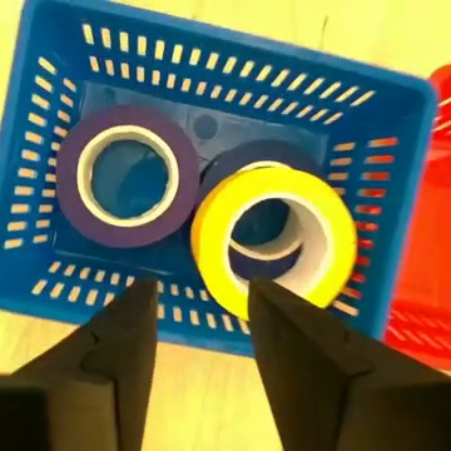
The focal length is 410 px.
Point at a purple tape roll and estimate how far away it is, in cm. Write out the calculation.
Pixel: (127, 123)
Endpoints: (127, 105), (127, 247)
Size in the image = 247 − 105 = 142 px
Real size ≈ 5.9 cm
Distance = focal length × real size / size in the image = 410 × 5.9 / 142 = 17.0 cm
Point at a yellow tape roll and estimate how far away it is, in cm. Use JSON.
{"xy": [316, 277], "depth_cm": 15.5}
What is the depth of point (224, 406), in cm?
21.0
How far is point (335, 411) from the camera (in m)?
0.063
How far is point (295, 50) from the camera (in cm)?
14.4
